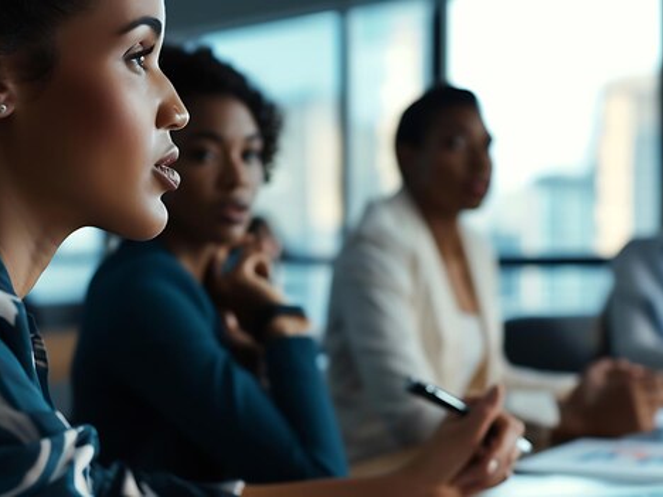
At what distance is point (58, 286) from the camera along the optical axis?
4687 mm

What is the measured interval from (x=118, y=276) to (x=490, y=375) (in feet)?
1.91

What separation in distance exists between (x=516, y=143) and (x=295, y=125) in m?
4.46

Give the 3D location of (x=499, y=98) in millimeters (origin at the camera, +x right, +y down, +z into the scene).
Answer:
(162, -145, 1040)

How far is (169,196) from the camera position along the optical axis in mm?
1077

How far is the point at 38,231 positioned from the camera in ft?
1.77

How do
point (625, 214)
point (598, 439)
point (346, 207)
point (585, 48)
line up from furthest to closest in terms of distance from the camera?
1. point (346, 207)
2. point (625, 214)
3. point (585, 48)
4. point (598, 439)

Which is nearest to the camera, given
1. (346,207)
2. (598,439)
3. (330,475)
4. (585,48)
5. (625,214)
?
(330,475)

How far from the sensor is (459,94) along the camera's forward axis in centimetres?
108

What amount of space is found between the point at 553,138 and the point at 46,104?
0.88 metres

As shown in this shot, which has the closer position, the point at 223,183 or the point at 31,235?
the point at 31,235

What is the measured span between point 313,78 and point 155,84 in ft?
15.5

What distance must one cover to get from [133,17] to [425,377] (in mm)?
866

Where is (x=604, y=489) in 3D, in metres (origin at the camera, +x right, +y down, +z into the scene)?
(0.23, 0.20, 0.92)

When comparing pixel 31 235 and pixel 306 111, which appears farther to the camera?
pixel 306 111

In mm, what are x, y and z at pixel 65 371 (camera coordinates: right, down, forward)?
(-374, 174, 1502)

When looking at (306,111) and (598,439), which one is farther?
(306,111)

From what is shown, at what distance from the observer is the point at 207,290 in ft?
3.74

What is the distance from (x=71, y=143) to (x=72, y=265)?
4.79 m

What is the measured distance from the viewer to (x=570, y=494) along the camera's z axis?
0.90 m

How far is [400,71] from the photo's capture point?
9.20 ft

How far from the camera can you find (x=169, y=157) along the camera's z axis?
55 cm

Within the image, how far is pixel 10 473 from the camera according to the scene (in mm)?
400
